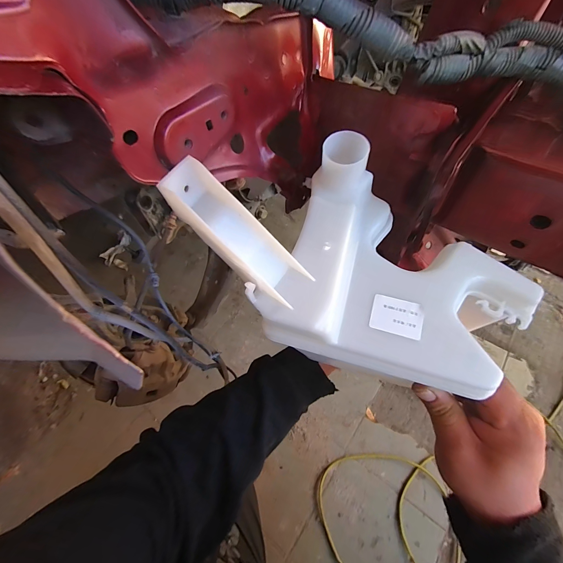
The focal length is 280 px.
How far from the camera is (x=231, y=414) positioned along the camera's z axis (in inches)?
13.71

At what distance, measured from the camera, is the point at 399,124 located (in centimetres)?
25.4

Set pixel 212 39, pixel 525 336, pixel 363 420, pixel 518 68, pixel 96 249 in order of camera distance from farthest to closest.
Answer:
pixel 96 249 > pixel 525 336 > pixel 363 420 > pixel 518 68 > pixel 212 39

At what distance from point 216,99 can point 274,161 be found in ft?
0.28

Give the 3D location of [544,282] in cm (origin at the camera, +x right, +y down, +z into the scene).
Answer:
(105.3, 0.2, 113.5)

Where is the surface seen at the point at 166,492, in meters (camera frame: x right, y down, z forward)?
(-0.119, 0.219, 0.294)

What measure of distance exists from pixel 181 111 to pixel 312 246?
0.13m

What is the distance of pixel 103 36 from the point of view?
0.475 feet

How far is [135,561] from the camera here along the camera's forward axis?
9.98 inches

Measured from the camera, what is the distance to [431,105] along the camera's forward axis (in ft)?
0.75

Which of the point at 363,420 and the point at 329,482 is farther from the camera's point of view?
the point at 363,420

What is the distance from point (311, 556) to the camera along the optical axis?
2.395ft

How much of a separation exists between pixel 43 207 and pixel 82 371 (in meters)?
0.44

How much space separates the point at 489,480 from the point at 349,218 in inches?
9.31

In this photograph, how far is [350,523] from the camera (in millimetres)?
763

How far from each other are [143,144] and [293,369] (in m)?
0.29

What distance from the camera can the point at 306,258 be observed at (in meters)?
0.22

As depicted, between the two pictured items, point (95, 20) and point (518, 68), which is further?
point (518, 68)

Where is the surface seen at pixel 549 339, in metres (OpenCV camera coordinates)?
(0.971, 0.209, 1.026)

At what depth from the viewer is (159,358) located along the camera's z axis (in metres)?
0.57

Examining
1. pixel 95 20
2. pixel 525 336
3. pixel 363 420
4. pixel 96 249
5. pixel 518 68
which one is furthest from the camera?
pixel 96 249

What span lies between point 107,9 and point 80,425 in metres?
1.19

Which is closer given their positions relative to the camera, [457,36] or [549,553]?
[457,36]
